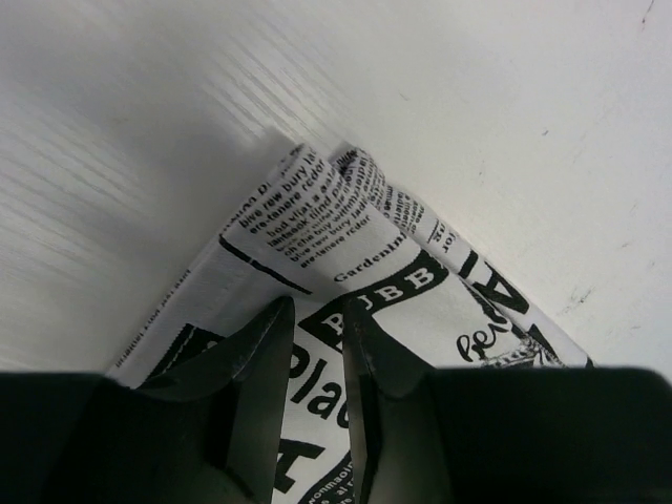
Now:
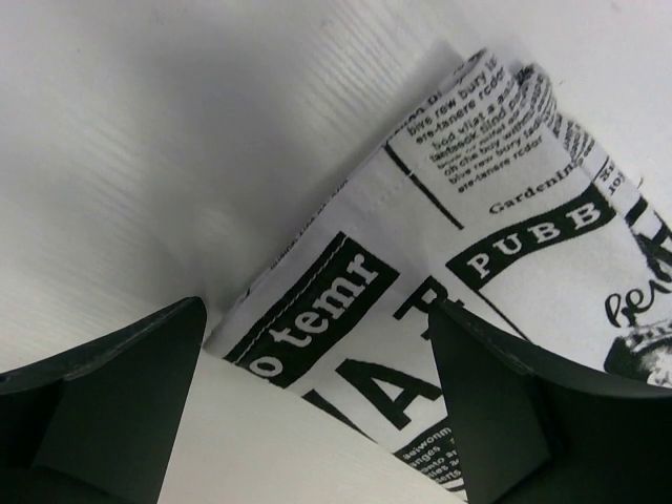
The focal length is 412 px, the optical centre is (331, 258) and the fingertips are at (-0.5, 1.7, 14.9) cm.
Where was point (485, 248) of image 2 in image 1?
[338, 308]
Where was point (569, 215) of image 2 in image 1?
[407, 279]
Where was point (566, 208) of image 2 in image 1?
[403, 273]
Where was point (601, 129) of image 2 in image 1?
[429, 195]
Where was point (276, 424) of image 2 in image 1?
out of view
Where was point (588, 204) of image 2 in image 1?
[421, 268]
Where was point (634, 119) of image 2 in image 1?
[455, 186]
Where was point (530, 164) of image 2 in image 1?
[363, 239]
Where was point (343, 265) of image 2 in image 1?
[195, 354]
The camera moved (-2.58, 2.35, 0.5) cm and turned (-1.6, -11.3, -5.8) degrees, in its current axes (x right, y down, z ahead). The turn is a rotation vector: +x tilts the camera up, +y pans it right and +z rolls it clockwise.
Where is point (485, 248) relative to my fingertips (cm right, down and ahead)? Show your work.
Same point in image 1: (338, 308)
Lens distortion: small
Without the rotation = (338, 308) rotated by (1.6, 11.3, 5.8) degrees = (416, 302)
Shift in x = 416 − 485 = -69 px
Pixels from centre = 416 − 331 = 85 px
Depth = (focal length × move right − pixels from centre × move ahead) / shift = (412 × (-2.58) − 85 × 0.5) / (-69) = (-1062.96 − 42.5) / (-69) = -1105.46 / (-69) = 16.0 cm
Right of the camera = (x − centre x) × depth / focal length = (485 − 331) × 16.0 / 412 = 6.0 cm
Down from the camera = (y − centre y) × depth / focal length = (248 − 258) × 16.0 / 412 = -0.4 cm
From the fingertips = (right, down, depth) − fingertips = (6.0, -0.4, 16.0) − (-0.5, 1.7, 14.9) = (6.5, -2.1, 1.1) cm
Would closing now pinch that exact spot? no
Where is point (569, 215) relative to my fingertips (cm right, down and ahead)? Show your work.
Same point in image 1: (407, 279)
Lens distortion: small
Without the rotation = (407, 279) rotated by (1.6, 11.3, 5.8) degrees = (493, 281)
Shift in x = 493 − 569 = -76 px
Pixels from centre = 493 − 331 = 162 px
Depth = (focal length × move right − pixels from centre × move ahead) / shift = (412 × (-2.58) − 162 × 0.5) / (-76) = (-1062.96 − 81) / (-76) = -1143.96 / (-76) = 15.1 cm
Right of the camera = (x − centre x) × depth / focal length = (569 − 331) × 15.1 / 412 = 8.7 cm
Down from the camera = (y − centre y) × depth / focal length = (215 − 258) × 15.1 / 412 = -1.6 cm
From the fingertips = (right, down, depth) − fingertips = (8.7, -1.6, 15.1) − (-0.5, 1.7, 14.9) = (9.2, -3.3, 0.2) cm
Would closing now pinch that exact spot? no
